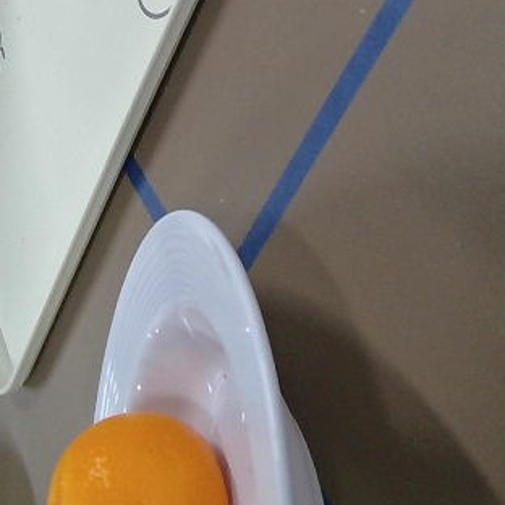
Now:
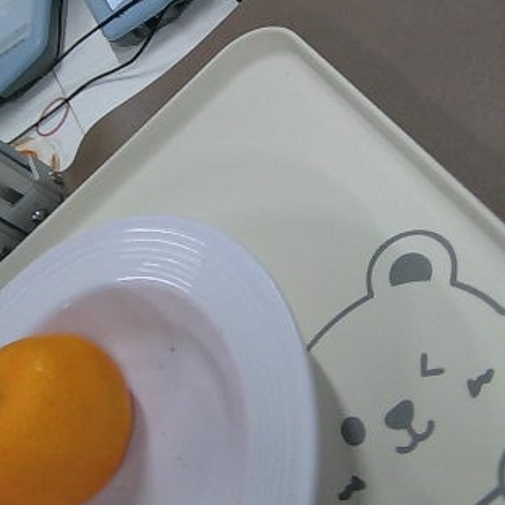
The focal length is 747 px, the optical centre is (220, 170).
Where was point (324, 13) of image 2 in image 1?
out of view
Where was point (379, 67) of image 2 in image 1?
out of view
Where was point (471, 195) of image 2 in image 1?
out of view
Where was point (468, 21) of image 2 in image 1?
out of view
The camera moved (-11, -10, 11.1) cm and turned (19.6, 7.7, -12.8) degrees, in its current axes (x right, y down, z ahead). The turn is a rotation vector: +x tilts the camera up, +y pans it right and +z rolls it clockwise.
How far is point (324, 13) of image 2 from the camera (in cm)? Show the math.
Match in image 1: out of view, so can't triangulate
Depth by eye ~ 38.1 cm
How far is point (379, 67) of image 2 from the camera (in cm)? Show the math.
Match in image 1: out of view, so can't triangulate
Depth by eye ~ 33.6 cm
